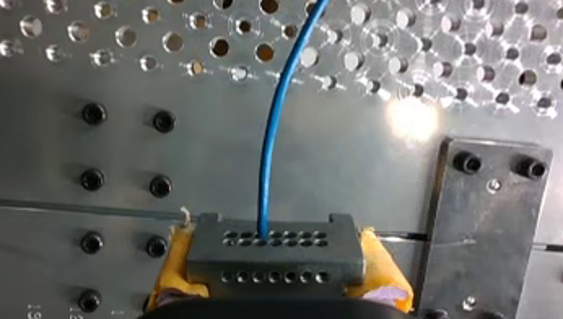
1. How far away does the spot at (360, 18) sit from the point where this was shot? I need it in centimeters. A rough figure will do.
22 centimeters
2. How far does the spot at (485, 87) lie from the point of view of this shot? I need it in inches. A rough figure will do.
9 inches
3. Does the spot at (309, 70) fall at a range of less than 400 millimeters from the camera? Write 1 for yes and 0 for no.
1
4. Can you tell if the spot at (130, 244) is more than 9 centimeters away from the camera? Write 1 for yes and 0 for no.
1
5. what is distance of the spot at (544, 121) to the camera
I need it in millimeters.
233 millimeters
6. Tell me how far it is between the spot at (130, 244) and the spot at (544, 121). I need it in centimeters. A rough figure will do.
20 centimeters
